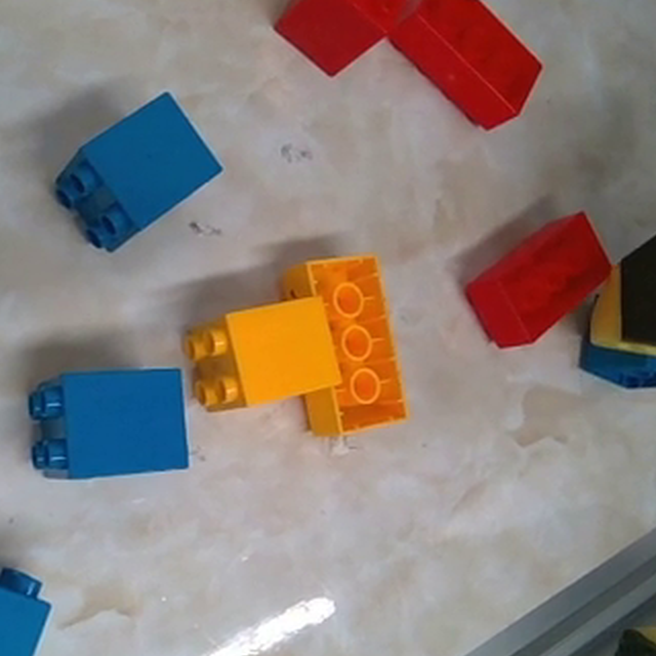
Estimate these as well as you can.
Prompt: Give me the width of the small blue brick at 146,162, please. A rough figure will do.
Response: 32 millimetres

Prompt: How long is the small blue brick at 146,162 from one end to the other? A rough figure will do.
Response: 48 millimetres

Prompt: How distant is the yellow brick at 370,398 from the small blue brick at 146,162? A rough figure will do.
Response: 116 millimetres

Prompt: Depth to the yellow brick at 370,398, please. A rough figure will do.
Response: 294 millimetres

